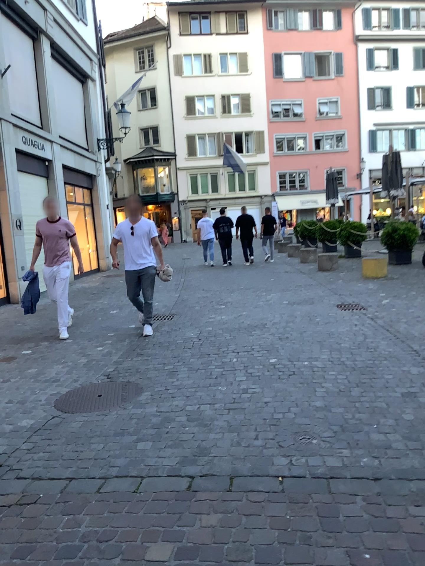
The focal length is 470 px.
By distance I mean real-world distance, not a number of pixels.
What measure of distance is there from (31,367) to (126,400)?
5.05 feet

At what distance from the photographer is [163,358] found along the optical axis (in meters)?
4.78

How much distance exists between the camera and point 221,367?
171 inches

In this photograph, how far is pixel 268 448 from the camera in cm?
269

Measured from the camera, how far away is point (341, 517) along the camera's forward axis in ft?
6.62

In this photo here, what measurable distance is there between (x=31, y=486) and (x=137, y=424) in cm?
82

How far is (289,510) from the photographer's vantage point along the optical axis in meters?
2.09

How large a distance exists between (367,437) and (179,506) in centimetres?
119

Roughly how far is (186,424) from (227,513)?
105cm

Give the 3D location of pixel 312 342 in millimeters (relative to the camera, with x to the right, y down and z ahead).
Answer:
(1036, 680, 4855)

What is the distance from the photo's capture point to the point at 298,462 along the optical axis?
98.9 inches

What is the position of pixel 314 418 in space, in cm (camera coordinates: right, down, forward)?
(67, 92, 306)

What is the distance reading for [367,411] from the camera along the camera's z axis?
3.10 meters

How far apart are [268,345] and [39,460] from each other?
105 inches

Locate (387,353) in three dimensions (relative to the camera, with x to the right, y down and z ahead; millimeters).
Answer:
(1622, 711, 4348)

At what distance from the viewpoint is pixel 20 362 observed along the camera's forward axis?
192 inches

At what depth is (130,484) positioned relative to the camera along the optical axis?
2.44m
